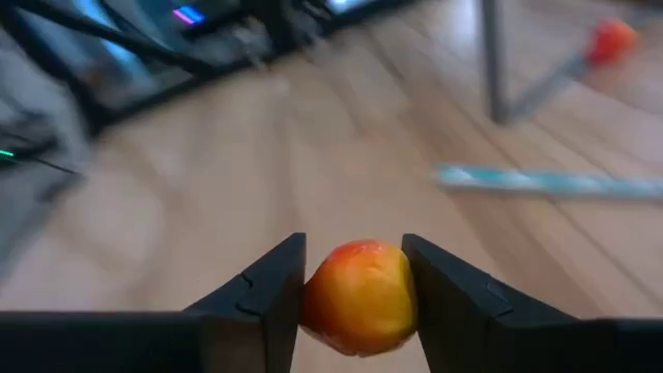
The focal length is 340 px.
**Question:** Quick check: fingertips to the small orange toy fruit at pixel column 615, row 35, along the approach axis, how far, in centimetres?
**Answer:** 20 cm or so.

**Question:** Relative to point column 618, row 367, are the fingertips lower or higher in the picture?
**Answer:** The fingertips are higher in the picture.

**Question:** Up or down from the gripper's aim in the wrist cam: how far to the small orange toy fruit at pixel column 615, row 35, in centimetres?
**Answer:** Nudge it 8 cm up.

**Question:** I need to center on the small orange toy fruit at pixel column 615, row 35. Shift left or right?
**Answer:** Right!

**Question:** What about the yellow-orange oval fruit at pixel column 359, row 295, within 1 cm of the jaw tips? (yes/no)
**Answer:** No

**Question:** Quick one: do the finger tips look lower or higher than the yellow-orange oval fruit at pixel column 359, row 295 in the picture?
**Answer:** In the picture, the finger tips appear higher than the yellow-orange oval fruit at pixel column 359, row 295.

